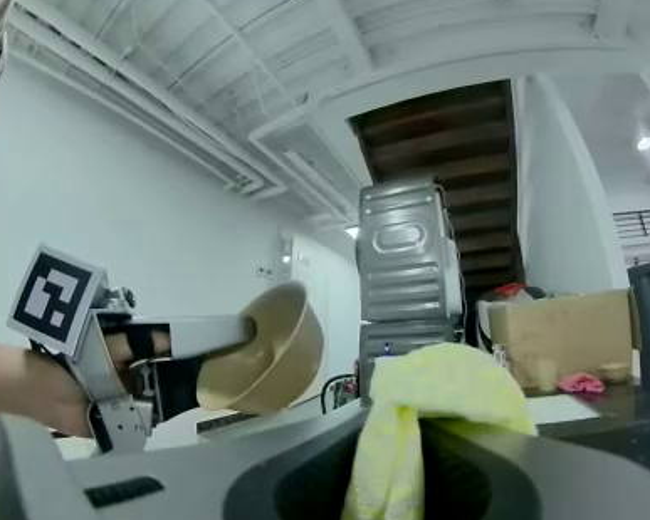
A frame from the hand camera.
From the lens, the bowl at (262, 349) is about 23 centimeters away.
The camera sees pixel (550, 413) at a depth of 39 centimeters.
From the viewpoint of this photo, pixel (380, 163) is 206 centimeters away.
